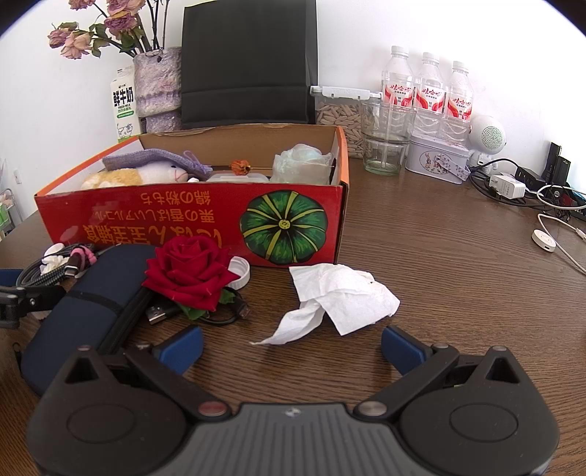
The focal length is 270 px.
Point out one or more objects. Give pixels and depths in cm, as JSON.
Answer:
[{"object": "red cardboard box", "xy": [190, 223], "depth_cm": 18.7}, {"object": "brown wooden worktop", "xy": [440, 264], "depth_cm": 21.5}, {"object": "crumpled white tissue", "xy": [341, 298], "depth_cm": 13.6}]

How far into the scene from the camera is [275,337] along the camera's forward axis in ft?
0.46

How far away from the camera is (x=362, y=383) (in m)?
0.13

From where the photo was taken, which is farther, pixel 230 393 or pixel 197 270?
pixel 197 270

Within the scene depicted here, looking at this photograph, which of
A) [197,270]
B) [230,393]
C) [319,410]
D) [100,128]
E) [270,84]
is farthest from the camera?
[100,128]

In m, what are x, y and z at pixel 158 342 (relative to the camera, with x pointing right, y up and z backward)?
(-0.085, -0.049, -0.150)

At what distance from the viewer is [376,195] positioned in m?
0.32

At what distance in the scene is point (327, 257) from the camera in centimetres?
19.2

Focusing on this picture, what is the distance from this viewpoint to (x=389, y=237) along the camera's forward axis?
0.807 feet

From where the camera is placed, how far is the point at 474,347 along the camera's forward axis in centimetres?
14.6

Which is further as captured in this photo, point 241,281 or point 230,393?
point 241,281

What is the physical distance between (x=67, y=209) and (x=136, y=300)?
0.491 ft

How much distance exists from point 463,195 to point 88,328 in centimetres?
46.3

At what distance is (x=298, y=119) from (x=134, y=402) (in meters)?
0.46

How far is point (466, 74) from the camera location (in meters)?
0.34

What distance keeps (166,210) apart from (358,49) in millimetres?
491

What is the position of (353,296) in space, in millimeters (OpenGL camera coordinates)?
(30, -17, -137)

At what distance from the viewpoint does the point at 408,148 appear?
38.8cm
